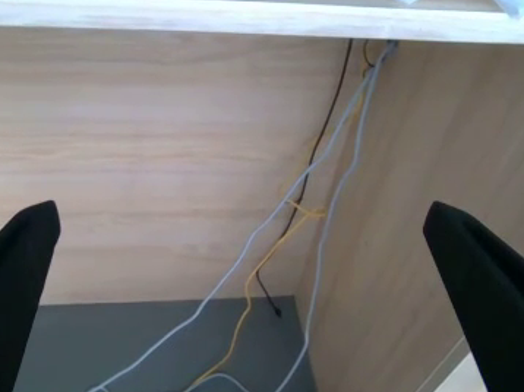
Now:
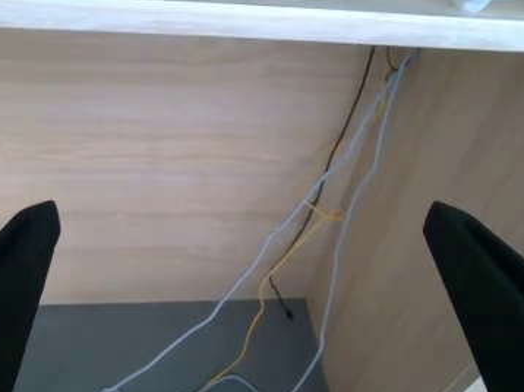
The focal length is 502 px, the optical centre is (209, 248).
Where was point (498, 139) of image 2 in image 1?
[469, 133]
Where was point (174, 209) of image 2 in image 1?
[159, 208]
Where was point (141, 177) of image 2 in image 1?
[124, 176]
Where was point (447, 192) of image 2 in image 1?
[423, 187]
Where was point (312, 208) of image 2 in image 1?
[295, 206]
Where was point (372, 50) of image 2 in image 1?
[349, 46]
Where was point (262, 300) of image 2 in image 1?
[249, 298]
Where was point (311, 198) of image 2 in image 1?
[293, 195]
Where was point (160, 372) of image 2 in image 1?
[147, 370]
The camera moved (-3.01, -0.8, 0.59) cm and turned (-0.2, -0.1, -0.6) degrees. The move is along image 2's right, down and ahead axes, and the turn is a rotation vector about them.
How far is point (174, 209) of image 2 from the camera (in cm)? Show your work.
Same point in image 1: (159, 208)
Lens distortion: small
With the camera's turn undone = (159, 208) rotated by (0.2, 0.1, 0.6) degrees = (160, 206)
Shift in x = 160 - 174 = -14 px
Pixels from centre = 160 - 209 = -49 px
Depth = (focal length * move right - pixels from centre * move ahead) / shift = (502 * (-3.01) - (-49) * 0.59) / (-14) = (-1511.02 - (-28.91)) / (-14) = -1482.11 / (-14) = 105.9 cm
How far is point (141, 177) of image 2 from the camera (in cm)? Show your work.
Same point in image 1: (124, 176)
Lens distortion: small
With the camera's turn undone = (124, 176) rotated by (0.2, 0.1, 0.6) degrees = (126, 173)
Shift in x = 126 - 141 = -15 px
Pixels from centre = 126 - 209 = -83 px
Depth = (focal length * move right - pixels from centre * move ahead) / shift = (502 * (-3.01) - (-83) * 0.59) / (-15) = (-1511.02 - (-48.97)) / (-15) = -1462.05 / (-15) = 97.5 cm
